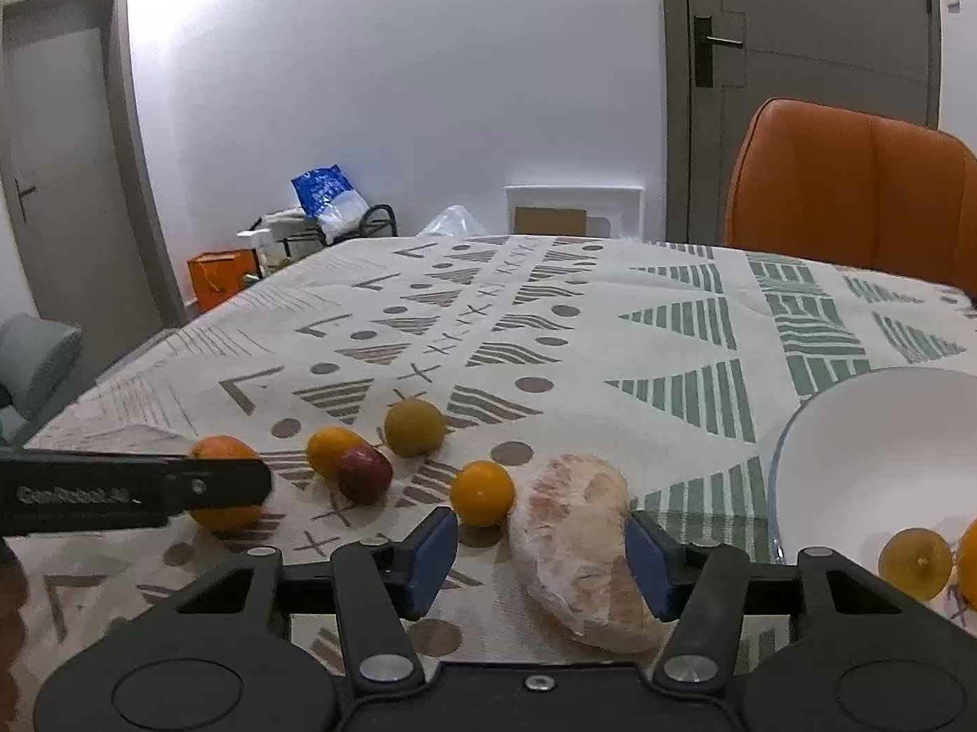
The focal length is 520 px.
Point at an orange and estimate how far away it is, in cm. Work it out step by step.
Location: (480, 495)
Edge pixels: (481, 460), (481, 526)
Size in the image = 526 - 460 = 66 px
Physical size: about 2.5 cm
Distance = focal length * physical size / size in the image = 520 * 2.5 / 66 = 19.7 cm
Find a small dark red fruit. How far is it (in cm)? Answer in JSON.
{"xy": [364, 474], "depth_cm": 19.8}
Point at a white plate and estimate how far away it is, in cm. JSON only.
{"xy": [889, 452], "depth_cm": 18.4}
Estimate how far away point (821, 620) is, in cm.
6.2
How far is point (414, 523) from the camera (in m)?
0.20
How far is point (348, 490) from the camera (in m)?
0.20
